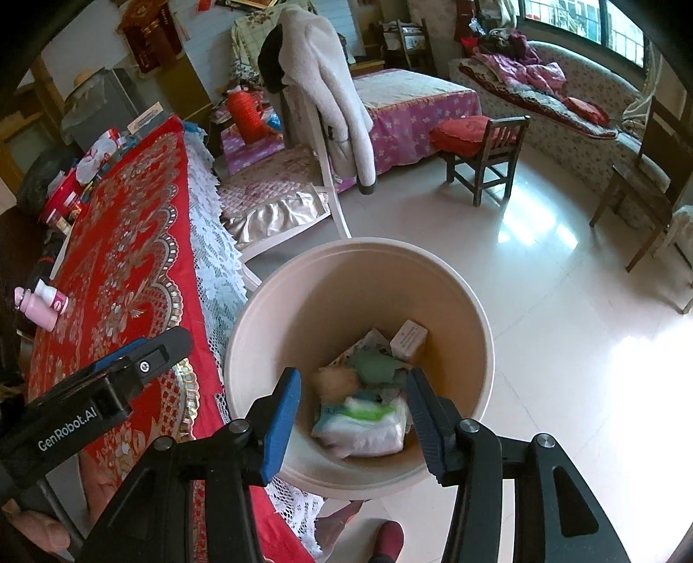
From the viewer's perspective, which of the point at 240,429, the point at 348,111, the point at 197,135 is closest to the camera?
the point at 240,429

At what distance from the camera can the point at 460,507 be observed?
0.046 metres

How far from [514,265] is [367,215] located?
2.434 ft

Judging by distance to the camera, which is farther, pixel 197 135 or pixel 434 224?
pixel 434 224

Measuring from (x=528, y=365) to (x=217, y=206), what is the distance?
3.747 ft

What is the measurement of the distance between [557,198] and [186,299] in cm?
176.4

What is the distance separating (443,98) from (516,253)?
3.080 feet

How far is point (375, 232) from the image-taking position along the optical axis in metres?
1.211

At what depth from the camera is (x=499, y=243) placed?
1.067 metres

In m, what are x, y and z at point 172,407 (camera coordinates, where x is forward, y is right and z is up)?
(0.193, -0.161, -0.091)

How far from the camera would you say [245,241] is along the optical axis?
0.752 metres

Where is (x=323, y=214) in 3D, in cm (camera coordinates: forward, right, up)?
(79.4, -7.9, 29.1)

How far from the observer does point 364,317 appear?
0.419 metres

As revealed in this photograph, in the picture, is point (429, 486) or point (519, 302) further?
point (519, 302)

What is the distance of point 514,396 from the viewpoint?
30.43 inches

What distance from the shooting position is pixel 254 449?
7.0cm

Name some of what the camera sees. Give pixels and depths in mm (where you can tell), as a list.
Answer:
- red floral cloth [130, 260]: 331 mm
- white-and-green tissue packet [362, 427]
- crumpled tan paper ball [336, 381]
- coat [329, 108]: 487 mm
- sofa [578, 72]
- wooden stool [481, 147]: 884 mm

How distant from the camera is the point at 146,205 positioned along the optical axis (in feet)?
1.381
